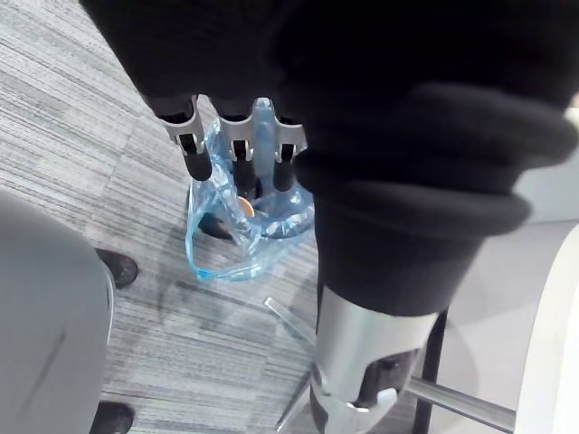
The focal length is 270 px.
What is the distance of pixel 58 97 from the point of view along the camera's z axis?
1.598 feet

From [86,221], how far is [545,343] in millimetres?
647

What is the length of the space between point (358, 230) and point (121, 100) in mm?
644

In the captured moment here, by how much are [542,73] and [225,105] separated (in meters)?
0.095

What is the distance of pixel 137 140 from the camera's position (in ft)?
1.796

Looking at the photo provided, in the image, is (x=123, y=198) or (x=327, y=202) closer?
(x=327, y=202)

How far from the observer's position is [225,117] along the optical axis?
0.422ft

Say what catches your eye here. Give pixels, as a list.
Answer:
- bin (249, 212)

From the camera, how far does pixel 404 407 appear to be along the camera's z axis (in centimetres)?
85.3

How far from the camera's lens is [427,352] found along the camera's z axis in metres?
0.967

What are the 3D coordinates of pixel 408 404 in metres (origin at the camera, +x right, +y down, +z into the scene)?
(0.352, 0.566, 0.863)

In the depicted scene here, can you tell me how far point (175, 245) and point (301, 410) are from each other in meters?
0.513

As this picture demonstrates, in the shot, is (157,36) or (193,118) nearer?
(157,36)

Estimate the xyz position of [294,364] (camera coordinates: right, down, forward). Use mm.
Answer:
(-7, 357, 699)

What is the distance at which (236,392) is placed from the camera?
617mm

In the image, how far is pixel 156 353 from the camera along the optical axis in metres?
0.540

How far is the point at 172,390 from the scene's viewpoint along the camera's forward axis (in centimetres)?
55.1
